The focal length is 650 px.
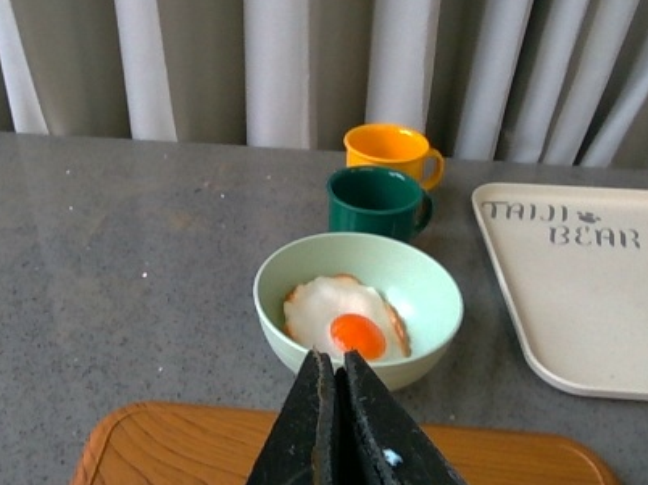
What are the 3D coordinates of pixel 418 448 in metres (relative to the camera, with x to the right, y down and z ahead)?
(0.011, 0.024, 0.077)

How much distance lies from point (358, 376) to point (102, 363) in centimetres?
36.0

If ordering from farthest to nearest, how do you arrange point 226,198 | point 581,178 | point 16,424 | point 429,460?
1. point 581,178
2. point 226,198
3. point 16,424
4. point 429,460

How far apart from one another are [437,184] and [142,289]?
1.026 ft

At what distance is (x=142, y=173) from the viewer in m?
0.632

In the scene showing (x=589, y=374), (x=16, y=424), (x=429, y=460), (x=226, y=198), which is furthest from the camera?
(x=226, y=198)

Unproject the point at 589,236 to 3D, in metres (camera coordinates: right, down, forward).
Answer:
(0.231, -0.006, 0.581)

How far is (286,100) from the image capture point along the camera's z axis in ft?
2.189

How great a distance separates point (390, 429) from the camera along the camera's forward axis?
3.17 inches

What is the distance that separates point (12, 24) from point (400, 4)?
0.380 meters

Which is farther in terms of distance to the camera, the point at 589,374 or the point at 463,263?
the point at 463,263

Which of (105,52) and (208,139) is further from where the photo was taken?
(208,139)

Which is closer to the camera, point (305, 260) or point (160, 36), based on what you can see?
point (305, 260)

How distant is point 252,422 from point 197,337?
0.096m

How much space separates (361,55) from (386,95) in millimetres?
50

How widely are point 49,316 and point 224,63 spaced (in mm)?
357

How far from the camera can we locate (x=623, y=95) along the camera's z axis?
0.663 meters

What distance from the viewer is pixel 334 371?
3.70 inches

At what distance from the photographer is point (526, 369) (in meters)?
0.437

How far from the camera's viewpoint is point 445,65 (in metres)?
0.675

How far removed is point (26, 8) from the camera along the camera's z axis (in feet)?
1.989

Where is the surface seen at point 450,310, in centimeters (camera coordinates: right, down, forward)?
(7.8, 4.2, 40.7)

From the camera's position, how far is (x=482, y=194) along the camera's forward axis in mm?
624
